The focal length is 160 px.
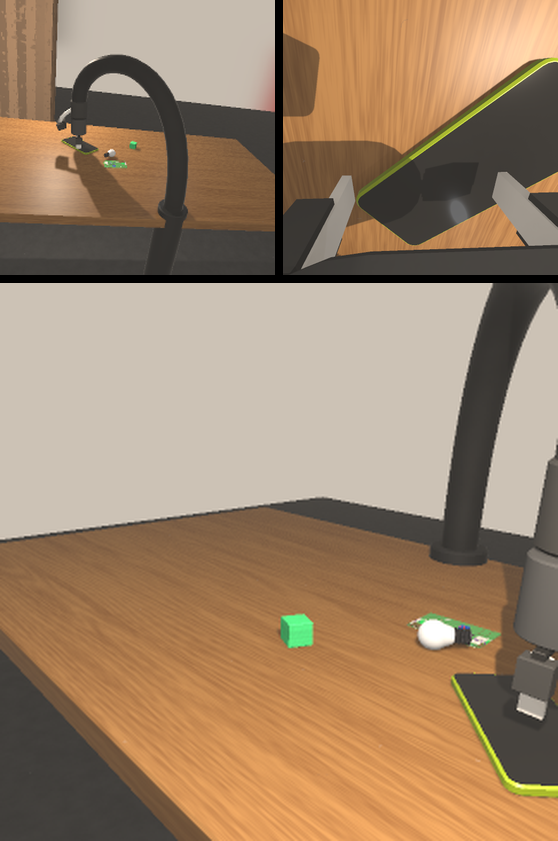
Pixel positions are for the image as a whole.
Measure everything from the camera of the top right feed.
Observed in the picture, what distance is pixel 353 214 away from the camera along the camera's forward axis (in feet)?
0.42

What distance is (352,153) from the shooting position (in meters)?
0.10

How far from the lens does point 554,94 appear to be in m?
0.09

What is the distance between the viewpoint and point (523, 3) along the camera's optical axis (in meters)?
0.08

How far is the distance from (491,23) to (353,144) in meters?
0.10

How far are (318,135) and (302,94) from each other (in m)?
0.03

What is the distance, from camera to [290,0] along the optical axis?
70mm

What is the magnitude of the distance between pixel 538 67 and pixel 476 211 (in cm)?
10.3

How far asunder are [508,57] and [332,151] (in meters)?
0.12

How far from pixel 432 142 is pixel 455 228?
0.10 metres

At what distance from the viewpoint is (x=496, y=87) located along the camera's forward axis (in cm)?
9.7

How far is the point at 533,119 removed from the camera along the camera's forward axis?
9.9 centimetres

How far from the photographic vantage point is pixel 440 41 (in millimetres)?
84

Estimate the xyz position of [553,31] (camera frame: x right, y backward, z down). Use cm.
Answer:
(6.8, -8.8, -5.5)

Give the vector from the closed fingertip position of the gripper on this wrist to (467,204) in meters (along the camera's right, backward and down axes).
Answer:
(0.033, -0.030, 0.023)

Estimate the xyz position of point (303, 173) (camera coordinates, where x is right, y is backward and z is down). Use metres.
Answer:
(-0.088, -0.108, 0.027)

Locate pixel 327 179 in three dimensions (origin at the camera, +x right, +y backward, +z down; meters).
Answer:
(-0.071, -0.112, 0.032)

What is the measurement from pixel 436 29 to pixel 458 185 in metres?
0.10

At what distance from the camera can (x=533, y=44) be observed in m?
0.09
